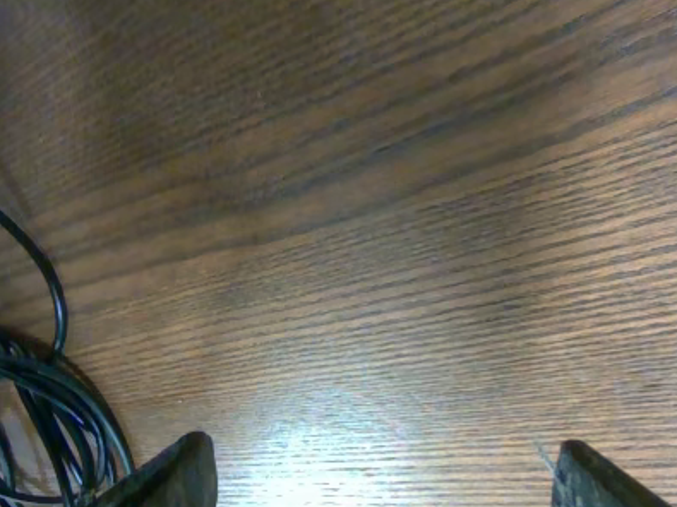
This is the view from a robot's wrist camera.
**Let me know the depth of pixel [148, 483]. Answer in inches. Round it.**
3

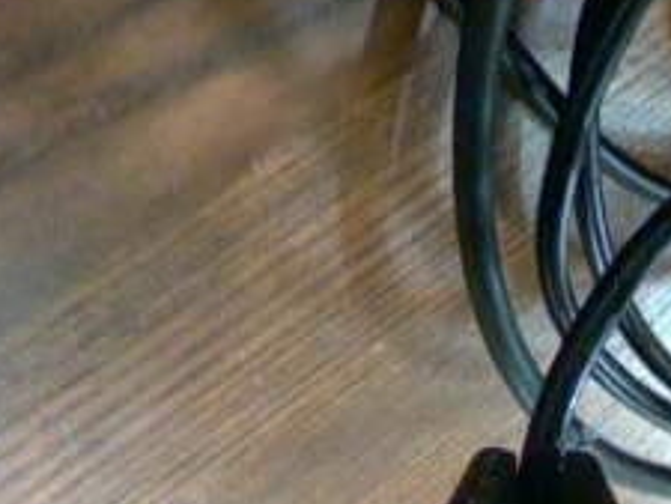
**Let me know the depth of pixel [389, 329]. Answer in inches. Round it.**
4

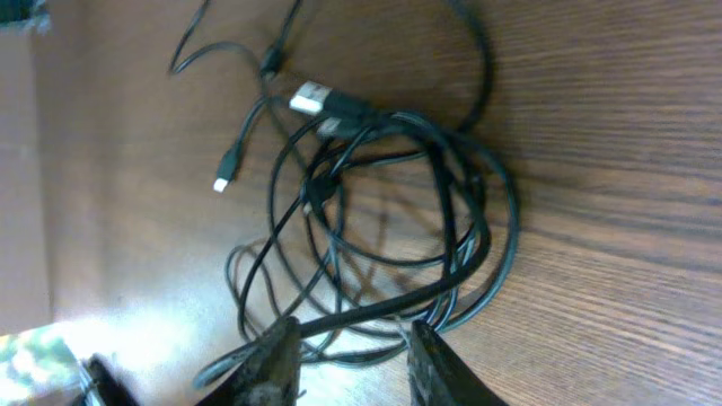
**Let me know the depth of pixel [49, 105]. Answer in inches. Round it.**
28

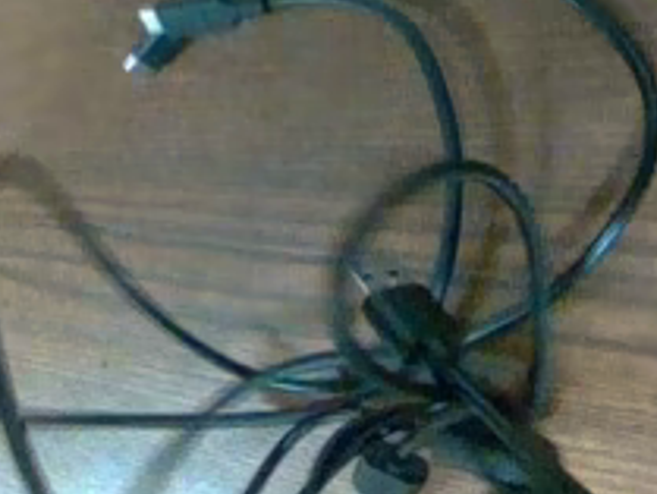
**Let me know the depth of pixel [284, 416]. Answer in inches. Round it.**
11

